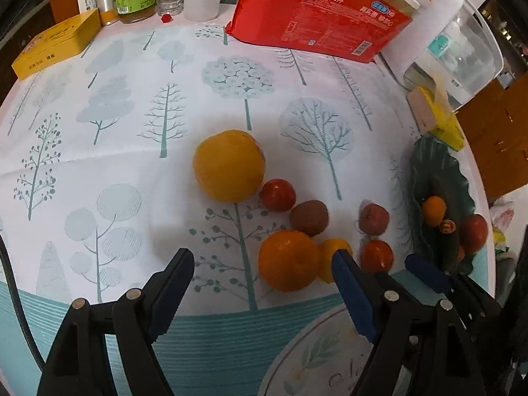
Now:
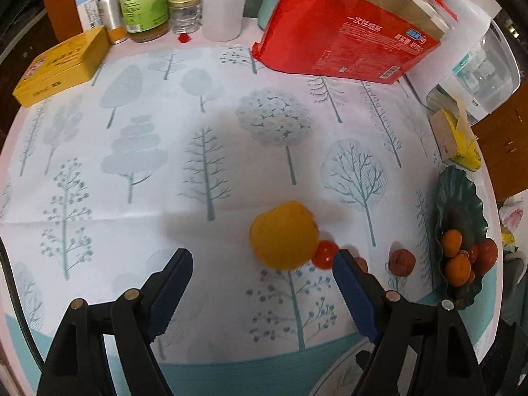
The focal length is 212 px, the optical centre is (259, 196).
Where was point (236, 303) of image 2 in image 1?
[177, 242]
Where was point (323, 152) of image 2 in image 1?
[283, 106]
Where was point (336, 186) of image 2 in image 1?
[294, 135]
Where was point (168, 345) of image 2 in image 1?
[106, 288]
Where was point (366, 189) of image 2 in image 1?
[329, 143]
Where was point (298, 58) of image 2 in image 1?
[265, 29]
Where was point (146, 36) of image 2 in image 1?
[134, 18]
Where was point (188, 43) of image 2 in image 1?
[170, 22]
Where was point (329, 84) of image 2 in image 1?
[297, 55]
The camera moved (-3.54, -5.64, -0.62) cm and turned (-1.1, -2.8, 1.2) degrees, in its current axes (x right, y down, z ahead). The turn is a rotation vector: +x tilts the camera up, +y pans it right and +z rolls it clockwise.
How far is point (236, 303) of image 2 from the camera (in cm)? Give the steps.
Same point in image 1: (177, 242)
Lens distortion: too large to triangulate
Depth: about 16.2 cm
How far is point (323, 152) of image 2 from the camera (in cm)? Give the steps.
Same point in image 1: (283, 106)
Lens distortion: too large to triangulate
Depth: about 22.3 cm
